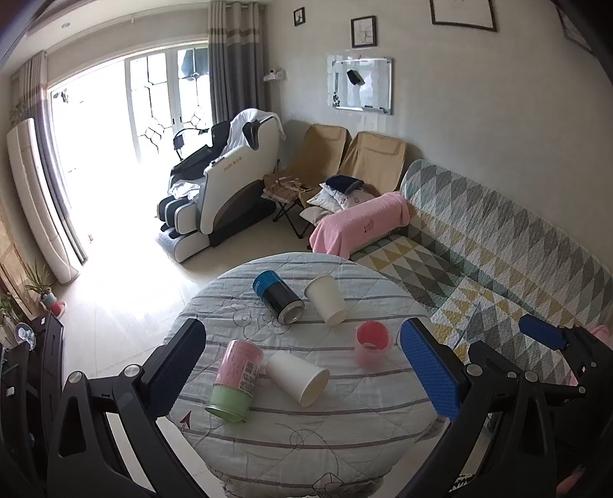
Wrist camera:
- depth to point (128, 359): 1.059 meters
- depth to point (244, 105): 2.301 meters
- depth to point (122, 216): 2.259 meters
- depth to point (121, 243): 2.095 meters
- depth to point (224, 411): 0.272 meters
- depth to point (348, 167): 1.744 meters
